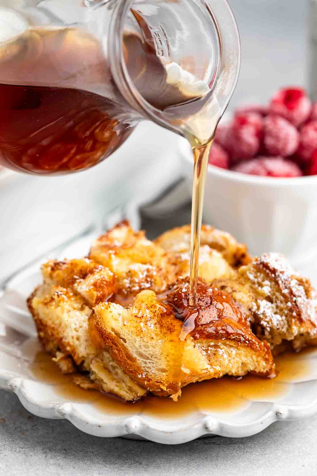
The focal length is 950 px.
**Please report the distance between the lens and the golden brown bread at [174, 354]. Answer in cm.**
43.8 centimeters.

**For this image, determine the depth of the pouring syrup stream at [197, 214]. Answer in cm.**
44.3 centimeters.

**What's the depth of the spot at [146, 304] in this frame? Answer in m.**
0.451 meters.

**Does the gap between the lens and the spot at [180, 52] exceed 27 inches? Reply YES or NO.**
NO.

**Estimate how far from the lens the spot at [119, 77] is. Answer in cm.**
39.6 centimeters.

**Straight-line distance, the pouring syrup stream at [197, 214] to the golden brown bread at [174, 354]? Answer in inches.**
2.6 inches.

